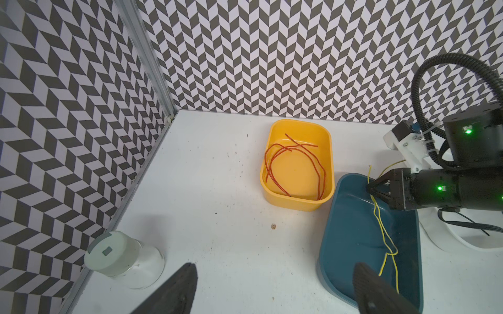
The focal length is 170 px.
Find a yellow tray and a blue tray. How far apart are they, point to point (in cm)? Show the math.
Yellow tray: at (296, 175), depth ≈ 48.8 cm
Blue tray: at (351, 243), depth ≈ 38.4 cm
Offset across the image ≈ 17.0 cm
Depth offset = 48.8 − 38.4 = 10.4 cm
Distance = √(offset across the image² + depth offset²) = √(17.0² + 10.4²) = 19.9 cm
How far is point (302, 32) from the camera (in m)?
0.469
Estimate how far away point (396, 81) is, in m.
0.554
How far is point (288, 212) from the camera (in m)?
0.422
